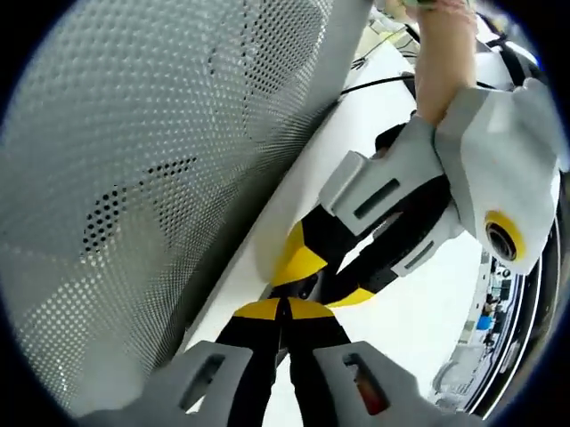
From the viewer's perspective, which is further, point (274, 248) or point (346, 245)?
point (274, 248)

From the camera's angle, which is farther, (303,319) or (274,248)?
(274,248)

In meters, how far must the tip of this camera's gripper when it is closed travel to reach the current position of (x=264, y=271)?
0.028

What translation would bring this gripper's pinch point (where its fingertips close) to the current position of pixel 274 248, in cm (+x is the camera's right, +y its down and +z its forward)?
(-1.8, -2.9, 1.1)

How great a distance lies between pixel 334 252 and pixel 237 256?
72mm

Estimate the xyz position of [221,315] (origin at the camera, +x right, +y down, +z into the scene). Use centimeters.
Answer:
(-4.6, 7.6, 11.8)

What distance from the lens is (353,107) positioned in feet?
0.624

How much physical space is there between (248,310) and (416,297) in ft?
0.898

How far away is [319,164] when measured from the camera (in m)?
0.161

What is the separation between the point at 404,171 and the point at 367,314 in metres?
0.176

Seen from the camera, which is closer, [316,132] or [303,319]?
[303,319]

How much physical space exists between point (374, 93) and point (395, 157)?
24.2 cm

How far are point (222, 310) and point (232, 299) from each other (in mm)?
12

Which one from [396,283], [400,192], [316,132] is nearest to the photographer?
[400,192]

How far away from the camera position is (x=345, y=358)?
5.0cm

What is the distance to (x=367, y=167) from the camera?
2.59 inches

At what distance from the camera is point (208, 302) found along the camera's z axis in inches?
4.64

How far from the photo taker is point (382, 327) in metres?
0.182

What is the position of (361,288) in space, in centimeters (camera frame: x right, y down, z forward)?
(4.9, 4.7, 10.4)

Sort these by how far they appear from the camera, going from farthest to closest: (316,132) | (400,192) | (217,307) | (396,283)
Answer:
(396,283) → (316,132) → (217,307) → (400,192)

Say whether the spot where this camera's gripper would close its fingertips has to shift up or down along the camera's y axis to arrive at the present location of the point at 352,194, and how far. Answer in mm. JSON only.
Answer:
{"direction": "up", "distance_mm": 63}

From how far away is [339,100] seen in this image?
0.597 ft

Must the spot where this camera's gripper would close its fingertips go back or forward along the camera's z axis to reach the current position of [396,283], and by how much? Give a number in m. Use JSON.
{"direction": "forward", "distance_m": 0.067}

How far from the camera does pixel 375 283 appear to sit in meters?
0.102

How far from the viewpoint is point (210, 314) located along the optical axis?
11.5cm

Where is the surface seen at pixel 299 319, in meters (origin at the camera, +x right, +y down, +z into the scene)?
(0.008, 0.052, 0.081)

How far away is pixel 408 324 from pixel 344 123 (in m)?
0.306
